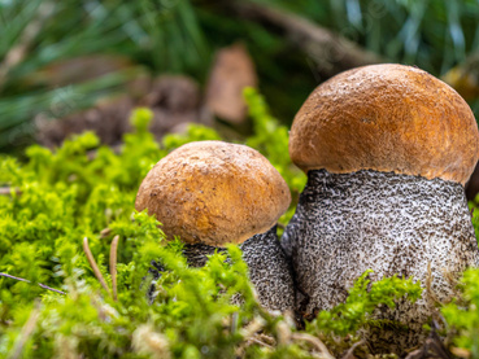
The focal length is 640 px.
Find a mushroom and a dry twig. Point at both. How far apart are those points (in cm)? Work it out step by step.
Mushroom: at (383, 187), depth: about 21.8 cm
Dry twig: at (14, 277), depth: about 19.9 cm
Offset across the image: about 12.4 cm
Depth offset = 21.8 - 19.9 = 1.9 cm
Distance = sqrt(offset across the image^2 + depth offset^2) = sqrt(12.4^2 + 1.9^2) = 12.5 cm
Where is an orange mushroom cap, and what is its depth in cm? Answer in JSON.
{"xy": [386, 126], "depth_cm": 20.6}
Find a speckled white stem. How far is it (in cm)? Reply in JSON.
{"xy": [380, 237], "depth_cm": 21.7}
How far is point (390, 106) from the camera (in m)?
0.20
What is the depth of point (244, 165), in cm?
21.4
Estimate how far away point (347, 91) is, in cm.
21.2
